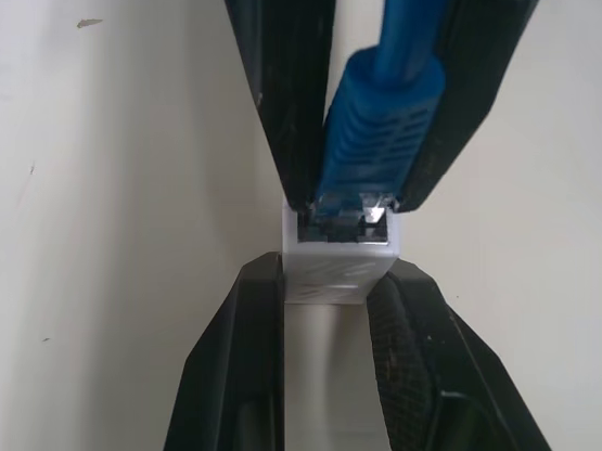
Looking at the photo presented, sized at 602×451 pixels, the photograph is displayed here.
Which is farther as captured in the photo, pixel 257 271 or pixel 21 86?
pixel 21 86

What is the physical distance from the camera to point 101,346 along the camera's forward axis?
0.315 ft

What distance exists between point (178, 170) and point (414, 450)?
0.083 m

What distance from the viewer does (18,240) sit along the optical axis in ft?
0.330

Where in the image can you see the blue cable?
(378, 130)

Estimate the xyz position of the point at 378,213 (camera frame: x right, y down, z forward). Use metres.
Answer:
(0.013, -0.002, 0.070)

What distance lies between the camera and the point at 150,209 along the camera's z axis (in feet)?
0.350

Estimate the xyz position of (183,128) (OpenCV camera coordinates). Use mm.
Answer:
(-32, -26, 115)

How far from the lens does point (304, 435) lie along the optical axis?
9.2 cm

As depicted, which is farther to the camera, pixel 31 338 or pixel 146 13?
pixel 146 13

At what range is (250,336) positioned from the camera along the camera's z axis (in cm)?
6.6

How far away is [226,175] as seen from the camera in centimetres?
11.1

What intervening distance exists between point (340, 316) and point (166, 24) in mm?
97

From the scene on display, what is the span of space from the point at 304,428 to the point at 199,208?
0.057m

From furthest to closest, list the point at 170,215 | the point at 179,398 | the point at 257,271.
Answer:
the point at 170,215
the point at 257,271
the point at 179,398

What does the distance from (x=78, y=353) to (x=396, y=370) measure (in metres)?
0.071

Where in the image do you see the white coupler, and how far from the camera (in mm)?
[336,259], 78 mm

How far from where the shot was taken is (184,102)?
0.117 metres

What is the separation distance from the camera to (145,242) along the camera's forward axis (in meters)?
0.104
